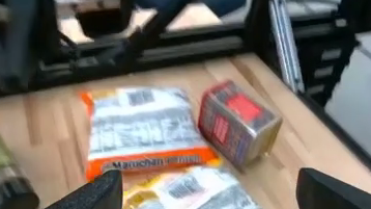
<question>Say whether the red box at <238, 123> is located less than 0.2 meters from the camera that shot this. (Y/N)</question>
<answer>N.</answer>
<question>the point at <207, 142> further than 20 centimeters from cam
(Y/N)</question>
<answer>Y.</answer>
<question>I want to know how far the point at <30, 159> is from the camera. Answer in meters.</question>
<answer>Approximately 0.359 meters.</answer>
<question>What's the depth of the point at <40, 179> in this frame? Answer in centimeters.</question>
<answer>34.2 centimeters or so.</answer>
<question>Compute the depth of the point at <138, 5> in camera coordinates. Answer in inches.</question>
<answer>Somewhere near 52.1 inches.</answer>
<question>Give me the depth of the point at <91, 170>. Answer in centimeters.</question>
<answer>34.1 centimeters from the camera.</answer>
